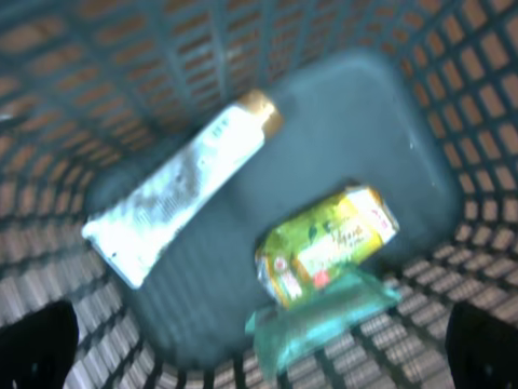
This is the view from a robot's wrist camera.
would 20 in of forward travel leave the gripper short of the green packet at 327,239 No.
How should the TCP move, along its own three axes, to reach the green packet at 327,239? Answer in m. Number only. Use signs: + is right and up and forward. (0.068, -0.112, 0.211)
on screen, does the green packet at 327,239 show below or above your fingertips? Above.
